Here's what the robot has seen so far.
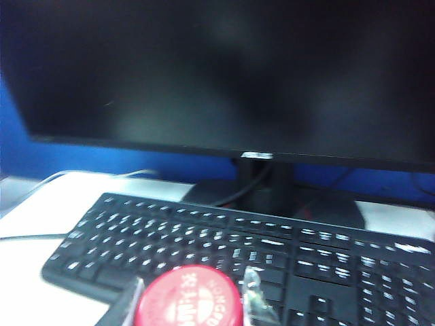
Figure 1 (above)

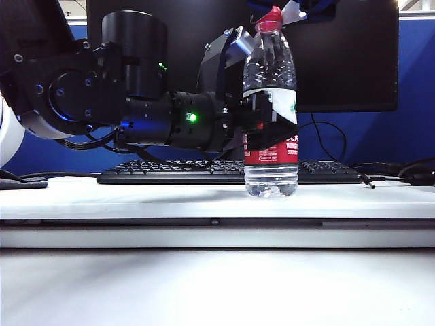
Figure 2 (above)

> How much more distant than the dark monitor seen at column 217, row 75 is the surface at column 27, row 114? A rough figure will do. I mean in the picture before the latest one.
About 10 centimetres.
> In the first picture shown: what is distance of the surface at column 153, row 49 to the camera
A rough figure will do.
It's 30 centimetres away.
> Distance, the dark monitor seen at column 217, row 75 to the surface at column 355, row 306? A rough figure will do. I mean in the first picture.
Roughly 26 centimetres.
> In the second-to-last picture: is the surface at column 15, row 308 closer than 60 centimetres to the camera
yes
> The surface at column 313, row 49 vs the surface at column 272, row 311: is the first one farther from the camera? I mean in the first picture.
no
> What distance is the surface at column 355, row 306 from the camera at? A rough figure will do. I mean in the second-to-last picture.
Roughly 30 centimetres.
